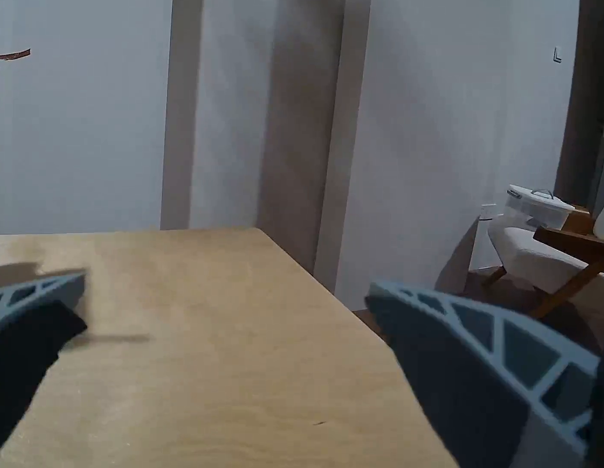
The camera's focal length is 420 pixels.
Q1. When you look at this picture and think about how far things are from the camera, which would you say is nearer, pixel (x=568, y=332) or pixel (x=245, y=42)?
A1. Pixel (x=245, y=42).

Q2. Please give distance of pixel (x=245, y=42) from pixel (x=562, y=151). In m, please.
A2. 2.36 m.

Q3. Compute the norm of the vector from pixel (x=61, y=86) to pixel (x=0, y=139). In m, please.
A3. 0.34 m.

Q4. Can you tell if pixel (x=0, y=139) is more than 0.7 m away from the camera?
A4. Yep.

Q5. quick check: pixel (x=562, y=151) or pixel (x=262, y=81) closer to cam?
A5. Pixel (x=262, y=81).

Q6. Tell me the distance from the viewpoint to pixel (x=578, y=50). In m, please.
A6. 2.62 m.

